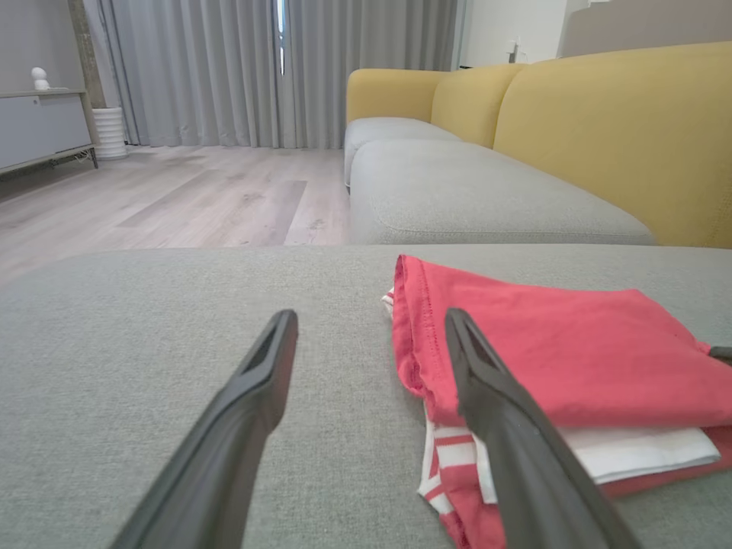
For the spot at (243, 50) and the spot at (478, 490), whose distance to the camera is larger? Use a full sentence. Of the two, the spot at (243, 50) and the spot at (478, 490), the farther is the spot at (243, 50).
Check whether the distance from the camera to the spot at (424, 109) is below 4 meters. Yep.
Give the depth of the spot at (351, 49) relative to the camera. Use a full sentence. The range from the camera to the spot at (351, 49) is 3.30 meters.
Does the spot at (587, 404) lie beyond 0.35 meters of the camera? Nope.
Compute the depth of the spot at (386, 310) in camera coordinates. Use a full sentence. The picture puts the spot at (386, 310) at a depth of 0.31 meters.
